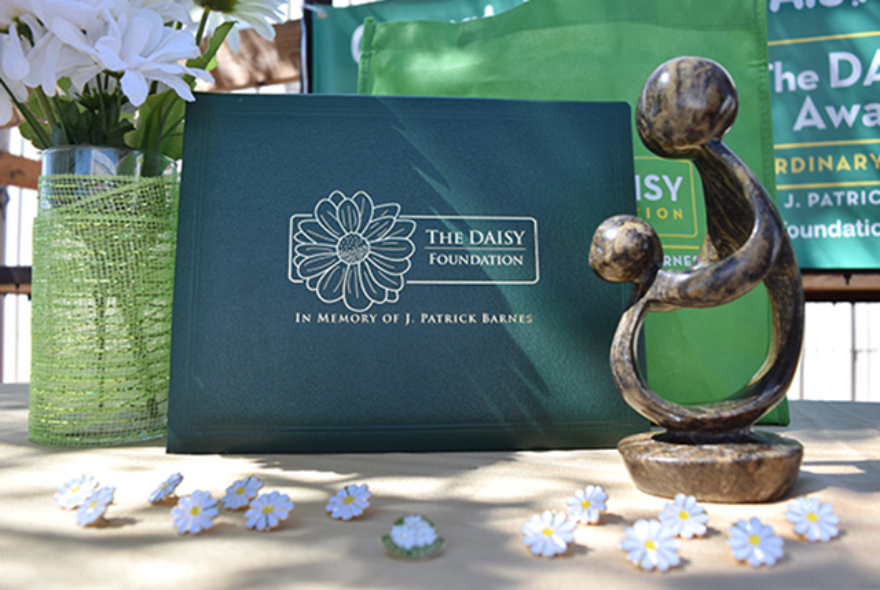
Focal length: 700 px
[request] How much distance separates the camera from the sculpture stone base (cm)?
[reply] 35.3cm.
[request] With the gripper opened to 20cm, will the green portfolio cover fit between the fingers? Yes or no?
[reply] No.
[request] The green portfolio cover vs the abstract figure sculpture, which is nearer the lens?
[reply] The abstract figure sculpture.
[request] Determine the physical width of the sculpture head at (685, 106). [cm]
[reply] 5.8cm.
